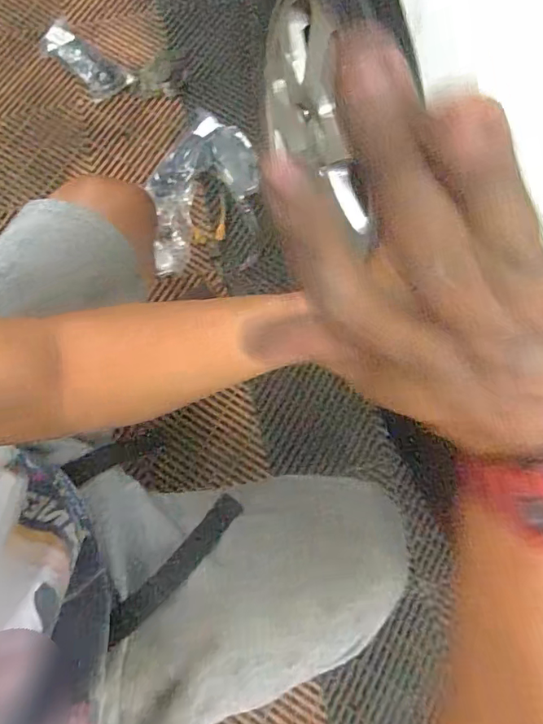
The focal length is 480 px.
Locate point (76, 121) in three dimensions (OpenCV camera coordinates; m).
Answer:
(-0.388, -0.487, 0.858)

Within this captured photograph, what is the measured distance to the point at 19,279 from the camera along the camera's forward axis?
476 millimetres

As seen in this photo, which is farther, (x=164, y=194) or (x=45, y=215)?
(x=164, y=194)

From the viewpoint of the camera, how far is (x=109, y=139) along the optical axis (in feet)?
2.828

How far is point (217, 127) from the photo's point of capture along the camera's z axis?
847 millimetres

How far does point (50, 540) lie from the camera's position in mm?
391

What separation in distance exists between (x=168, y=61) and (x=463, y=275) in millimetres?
977

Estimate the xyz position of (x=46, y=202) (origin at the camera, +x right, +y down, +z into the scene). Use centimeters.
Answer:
(-25.3, -18.6, 50.3)

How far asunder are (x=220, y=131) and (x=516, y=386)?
821 millimetres

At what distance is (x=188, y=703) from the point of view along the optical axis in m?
0.496

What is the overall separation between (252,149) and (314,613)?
0.731m

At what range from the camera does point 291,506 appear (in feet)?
1.849

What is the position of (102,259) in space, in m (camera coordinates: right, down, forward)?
(-0.182, -0.117, 0.497)

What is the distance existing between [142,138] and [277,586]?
788mm

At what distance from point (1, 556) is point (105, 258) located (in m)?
0.280

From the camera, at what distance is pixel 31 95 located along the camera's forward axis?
2.765 feet

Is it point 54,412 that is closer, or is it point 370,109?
point 370,109

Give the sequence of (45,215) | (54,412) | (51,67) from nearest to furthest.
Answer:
(54,412)
(45,215)
(51,67)

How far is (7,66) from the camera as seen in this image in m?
0.844

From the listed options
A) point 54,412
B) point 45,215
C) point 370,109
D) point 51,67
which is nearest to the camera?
point 370,109

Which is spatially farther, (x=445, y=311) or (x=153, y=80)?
(x=153, y=80)

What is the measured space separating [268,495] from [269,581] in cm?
9.0

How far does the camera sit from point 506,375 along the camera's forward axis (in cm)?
16.6
